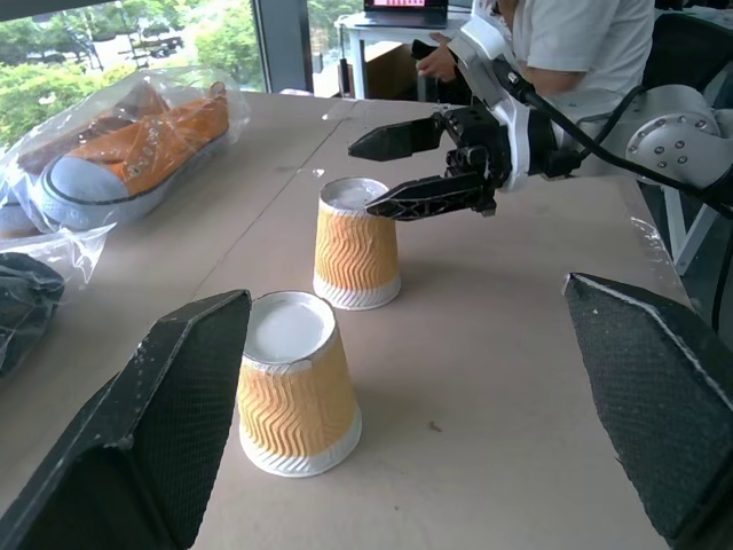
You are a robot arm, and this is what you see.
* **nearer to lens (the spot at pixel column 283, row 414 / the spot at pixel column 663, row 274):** spot at pixel column 283, row 414
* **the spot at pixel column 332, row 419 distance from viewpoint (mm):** 239
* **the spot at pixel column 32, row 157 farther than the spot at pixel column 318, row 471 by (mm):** 198
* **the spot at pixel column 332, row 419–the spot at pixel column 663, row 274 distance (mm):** 301
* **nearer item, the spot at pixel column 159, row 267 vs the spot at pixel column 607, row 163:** spot at pixel column 607, row 163
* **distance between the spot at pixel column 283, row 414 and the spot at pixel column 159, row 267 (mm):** 243
